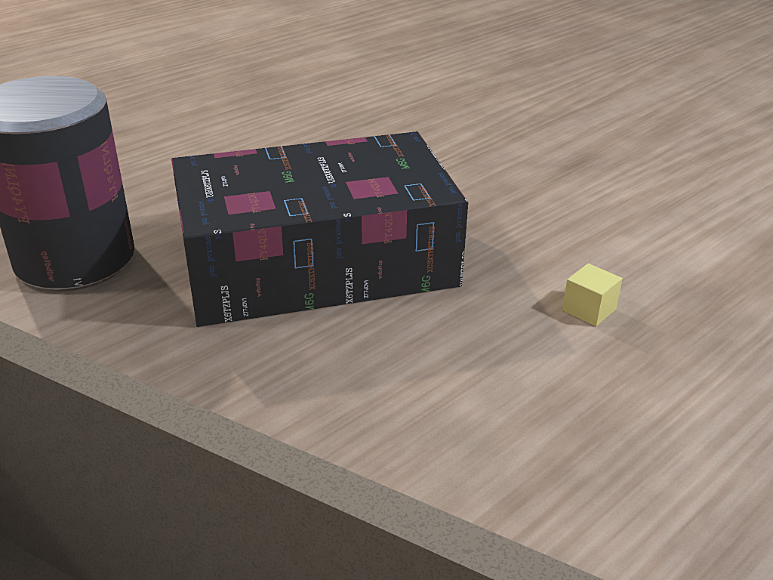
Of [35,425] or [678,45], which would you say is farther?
[678,45]

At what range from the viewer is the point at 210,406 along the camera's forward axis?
0.43 meters

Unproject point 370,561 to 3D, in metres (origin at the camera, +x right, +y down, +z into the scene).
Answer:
(-0.004, 0.074, 0.230)

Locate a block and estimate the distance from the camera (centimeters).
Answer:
(592, 294), 47.9 centimeters

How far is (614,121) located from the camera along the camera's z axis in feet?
2.37

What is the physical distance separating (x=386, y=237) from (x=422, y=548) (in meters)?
0.28

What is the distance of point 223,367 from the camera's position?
454 millimetres

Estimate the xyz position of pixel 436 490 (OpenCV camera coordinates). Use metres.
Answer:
(0.023, 0.092, 0.386)

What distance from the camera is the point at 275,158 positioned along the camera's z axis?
1.719 ft

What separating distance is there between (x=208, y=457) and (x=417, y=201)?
0.27 metres

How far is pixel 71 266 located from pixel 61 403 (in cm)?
24.6

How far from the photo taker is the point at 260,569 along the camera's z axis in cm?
26.3

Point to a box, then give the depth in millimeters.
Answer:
(318, 226), 466 millimeters

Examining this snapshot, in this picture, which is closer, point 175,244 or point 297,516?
point 297,516

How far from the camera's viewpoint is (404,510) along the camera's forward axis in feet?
0.74

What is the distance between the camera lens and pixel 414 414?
426 mm

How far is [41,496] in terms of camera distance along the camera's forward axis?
31.6cm

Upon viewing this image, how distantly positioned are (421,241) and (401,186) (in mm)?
35

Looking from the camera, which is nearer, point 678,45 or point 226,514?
point 226,514
